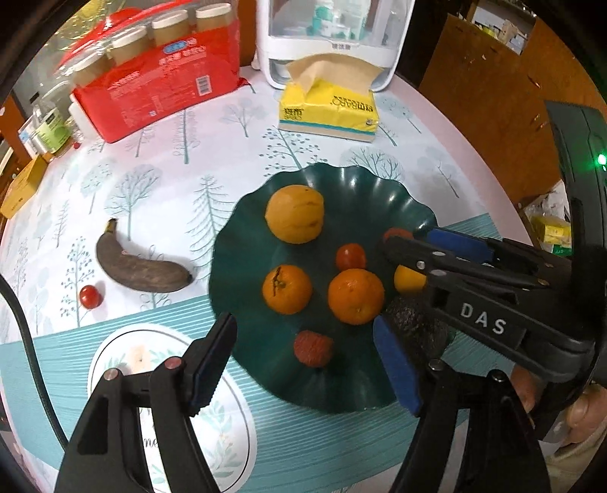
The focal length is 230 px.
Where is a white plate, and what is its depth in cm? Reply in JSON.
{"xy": [224, 427], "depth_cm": 15.6}
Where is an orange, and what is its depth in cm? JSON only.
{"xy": [355, 291], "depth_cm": 16.4}
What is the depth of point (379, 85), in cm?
34.6
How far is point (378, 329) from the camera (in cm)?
10.7
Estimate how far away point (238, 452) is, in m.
0.147
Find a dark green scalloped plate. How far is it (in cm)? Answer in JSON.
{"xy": [363, 204], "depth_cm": 23.6}
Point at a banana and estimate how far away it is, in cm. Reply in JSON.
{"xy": [140, 274], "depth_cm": 17.3}
